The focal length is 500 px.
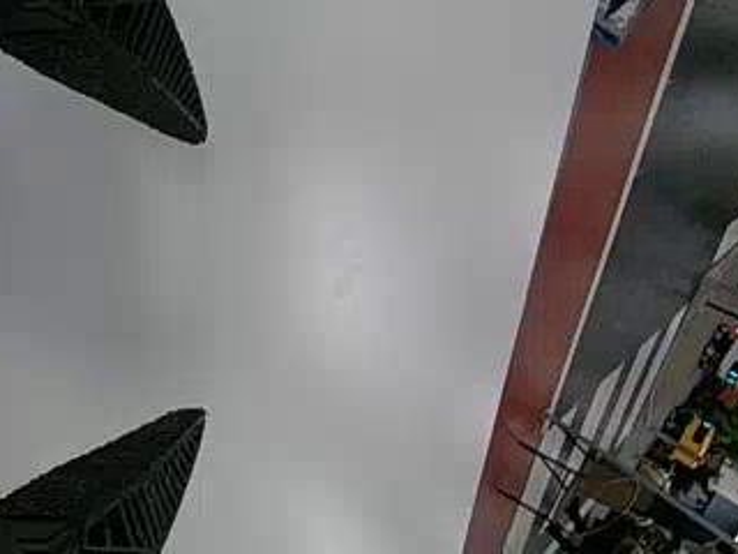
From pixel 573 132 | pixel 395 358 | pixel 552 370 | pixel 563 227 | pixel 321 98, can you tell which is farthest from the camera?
pixel 552 370

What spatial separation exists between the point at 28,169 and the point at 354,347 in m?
0.239

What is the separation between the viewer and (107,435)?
0.273 m

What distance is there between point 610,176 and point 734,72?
1.706 metres

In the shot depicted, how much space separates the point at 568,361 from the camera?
348.6 centimetres

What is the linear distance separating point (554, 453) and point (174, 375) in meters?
4.510

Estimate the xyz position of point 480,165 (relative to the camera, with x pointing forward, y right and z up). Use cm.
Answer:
(39.1, 8.9, 8.9)

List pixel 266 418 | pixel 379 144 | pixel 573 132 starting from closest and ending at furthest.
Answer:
pixel 379 144
pixel 266 418
pixel 573 132

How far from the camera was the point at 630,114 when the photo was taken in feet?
8.146

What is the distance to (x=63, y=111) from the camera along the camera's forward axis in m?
0.199

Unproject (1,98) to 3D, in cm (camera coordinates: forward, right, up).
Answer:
(18.5, -12.9, 6.3)

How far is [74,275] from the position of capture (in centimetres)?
22.8

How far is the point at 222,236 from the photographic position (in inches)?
10.55

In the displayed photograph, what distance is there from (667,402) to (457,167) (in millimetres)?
8508

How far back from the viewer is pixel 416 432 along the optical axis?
0.515 m

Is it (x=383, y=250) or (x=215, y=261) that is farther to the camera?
(x=383, y=250)

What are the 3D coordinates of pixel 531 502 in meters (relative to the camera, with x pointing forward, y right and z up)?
(4.434, 1.486, -2.053)

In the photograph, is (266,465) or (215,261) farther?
(266,465)

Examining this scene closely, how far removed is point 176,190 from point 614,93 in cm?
251.6

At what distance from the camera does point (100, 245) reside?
0.752 feet

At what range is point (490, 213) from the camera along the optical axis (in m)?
0.430

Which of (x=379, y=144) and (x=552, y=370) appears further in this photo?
(x=552, y=370)

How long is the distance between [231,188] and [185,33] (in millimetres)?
73
